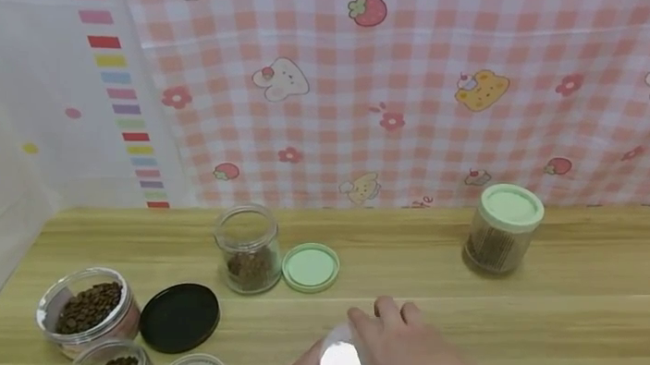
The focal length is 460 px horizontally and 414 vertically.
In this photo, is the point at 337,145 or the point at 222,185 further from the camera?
the point at 222,185

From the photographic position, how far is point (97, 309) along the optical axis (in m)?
0.610

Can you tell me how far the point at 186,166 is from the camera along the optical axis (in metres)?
0.692

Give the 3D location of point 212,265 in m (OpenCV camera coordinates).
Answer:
(-0.161, 0.132, 0.691)

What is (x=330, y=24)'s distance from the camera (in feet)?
1.692

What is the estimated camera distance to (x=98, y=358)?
57.2 cm

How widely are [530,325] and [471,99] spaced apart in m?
0.336

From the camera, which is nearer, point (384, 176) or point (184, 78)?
point (184, 78)

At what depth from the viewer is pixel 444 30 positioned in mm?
522

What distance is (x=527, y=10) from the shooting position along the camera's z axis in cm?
49.0

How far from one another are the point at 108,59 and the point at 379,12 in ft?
1.083

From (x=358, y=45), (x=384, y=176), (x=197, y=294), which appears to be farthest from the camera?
(x=384, y=176)

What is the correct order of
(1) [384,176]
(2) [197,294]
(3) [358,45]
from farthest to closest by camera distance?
1. (1) [384,176]
2. (2) [197,294]
3. (3) [358,45]

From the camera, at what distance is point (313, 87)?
0.587 meters

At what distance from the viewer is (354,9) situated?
493mm

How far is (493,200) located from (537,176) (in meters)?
0.168

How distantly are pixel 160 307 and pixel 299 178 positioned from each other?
0.272 meters

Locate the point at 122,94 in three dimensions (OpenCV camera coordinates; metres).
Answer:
(-0.261, -0.126, 0.596)

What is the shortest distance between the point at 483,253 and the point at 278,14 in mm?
432

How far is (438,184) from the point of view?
0.724 meters

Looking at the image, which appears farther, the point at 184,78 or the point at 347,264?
the point at 347,264

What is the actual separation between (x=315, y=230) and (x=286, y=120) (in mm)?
196

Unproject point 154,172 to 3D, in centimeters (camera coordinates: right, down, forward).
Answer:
(-25.9, -1.8, 71.8)
